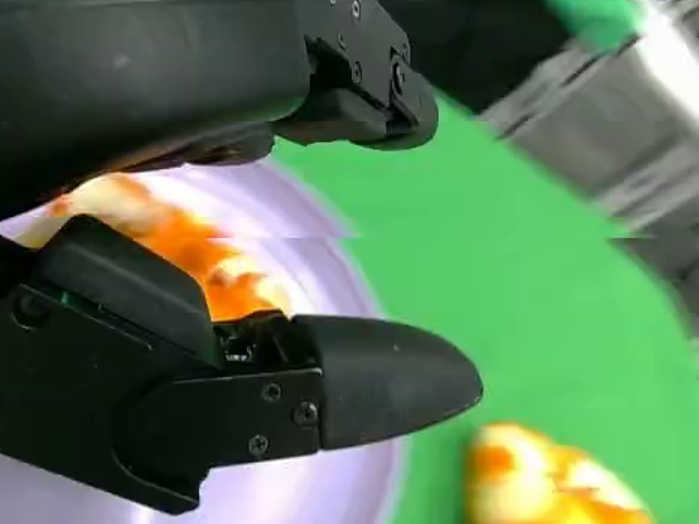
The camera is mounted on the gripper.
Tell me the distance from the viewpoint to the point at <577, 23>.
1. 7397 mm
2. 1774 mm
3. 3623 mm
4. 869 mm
4. 869 mm
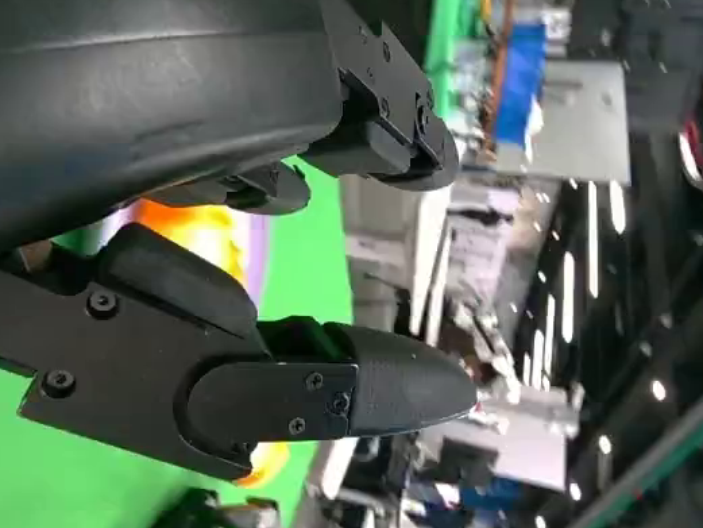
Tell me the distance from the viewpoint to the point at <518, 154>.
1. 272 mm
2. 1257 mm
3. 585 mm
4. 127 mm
2. 1257 mm
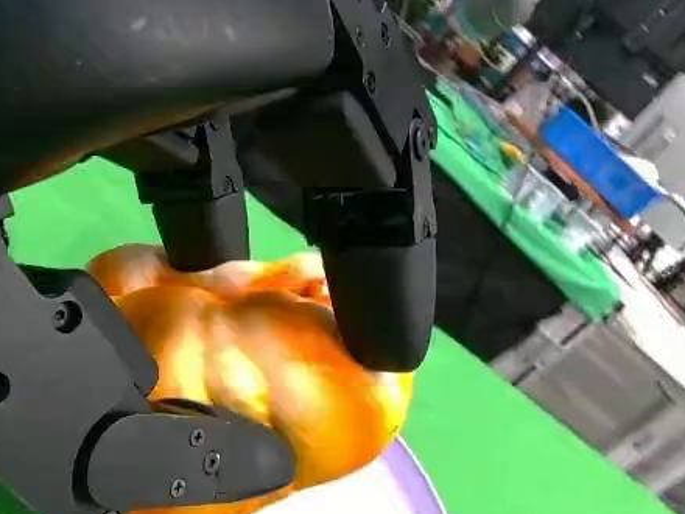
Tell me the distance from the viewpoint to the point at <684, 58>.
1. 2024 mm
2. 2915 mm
1. 2024 mm
